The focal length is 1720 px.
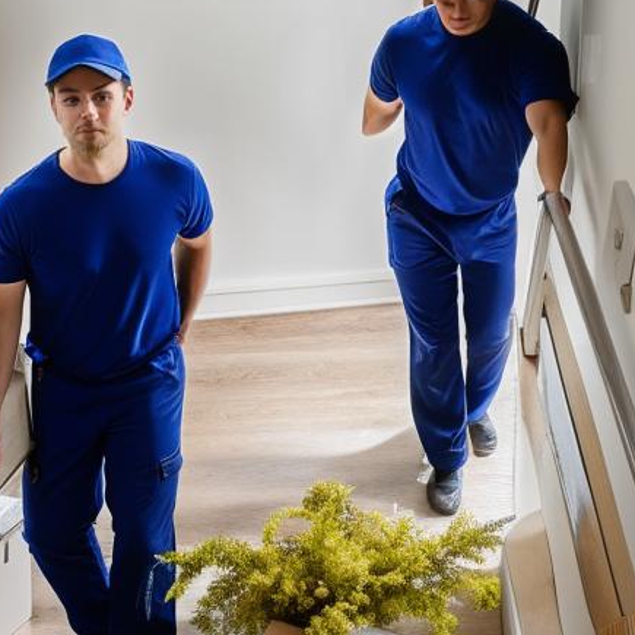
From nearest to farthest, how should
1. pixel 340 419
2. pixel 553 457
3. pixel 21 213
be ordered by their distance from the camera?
pixel 21 213 → pixel 553 457 → pixel 340 419

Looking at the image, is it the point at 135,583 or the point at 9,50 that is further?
the point at 9,50

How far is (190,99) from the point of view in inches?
244

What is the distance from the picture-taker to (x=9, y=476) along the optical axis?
141 inches

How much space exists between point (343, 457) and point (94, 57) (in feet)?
6.20

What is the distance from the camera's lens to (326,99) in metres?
6.25

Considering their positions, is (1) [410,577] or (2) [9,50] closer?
(1) [410,577]

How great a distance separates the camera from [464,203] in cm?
439

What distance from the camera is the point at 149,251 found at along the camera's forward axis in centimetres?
353

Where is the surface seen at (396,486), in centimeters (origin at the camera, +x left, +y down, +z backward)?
(-22, 47, -483)

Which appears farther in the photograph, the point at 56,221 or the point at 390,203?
the point at 390,203

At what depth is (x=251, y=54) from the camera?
6.15 m

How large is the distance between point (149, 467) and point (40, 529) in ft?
0.98

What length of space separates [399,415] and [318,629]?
68.3 inches

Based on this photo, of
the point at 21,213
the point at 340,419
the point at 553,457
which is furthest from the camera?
the point at 340,419

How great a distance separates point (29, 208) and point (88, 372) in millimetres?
371

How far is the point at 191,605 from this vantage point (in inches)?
162

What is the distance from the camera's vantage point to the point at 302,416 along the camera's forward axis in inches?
209

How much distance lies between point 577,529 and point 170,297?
1004 millimetres

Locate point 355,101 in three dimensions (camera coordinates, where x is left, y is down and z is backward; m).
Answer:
(-0.13, -0.78, -6.27)

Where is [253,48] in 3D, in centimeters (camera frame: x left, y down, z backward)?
(23, -95, -614)

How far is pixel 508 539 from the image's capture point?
424 centimetres

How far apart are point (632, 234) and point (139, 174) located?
1.00m
